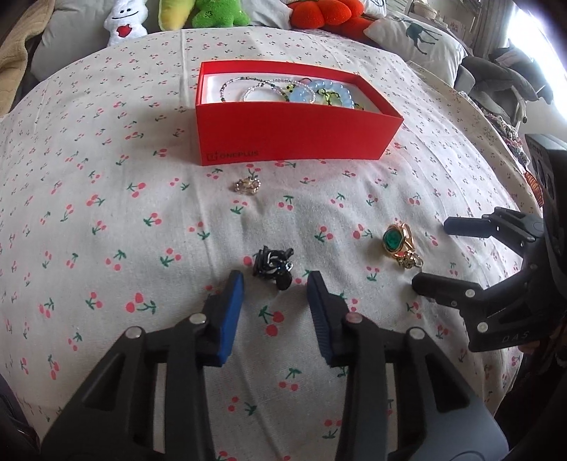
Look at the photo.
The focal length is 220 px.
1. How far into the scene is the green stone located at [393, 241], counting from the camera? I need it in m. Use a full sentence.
The depth of the green stone located at [393, 241] is 0.140 metres.
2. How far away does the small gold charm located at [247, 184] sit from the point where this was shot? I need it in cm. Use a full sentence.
The distance between the lens and the small gold charm located at [247, 184] is 15.7 centimetres.
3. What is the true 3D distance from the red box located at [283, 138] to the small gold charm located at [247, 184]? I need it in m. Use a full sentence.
The red box located at [283, 138] and the small gold charm located at [247, 184] are 0.046 metres apart.
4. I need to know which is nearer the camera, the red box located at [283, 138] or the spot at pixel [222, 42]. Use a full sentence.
Depth-wise, of the red box located at [283, 138] and the spot at pixel [222, 42], the nearer is the red box located at [283, 138].
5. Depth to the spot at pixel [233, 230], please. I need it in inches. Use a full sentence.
The distance from the camera to the spot at pixel [233, 230] is 5.3 inches.
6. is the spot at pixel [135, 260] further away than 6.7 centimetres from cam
yes
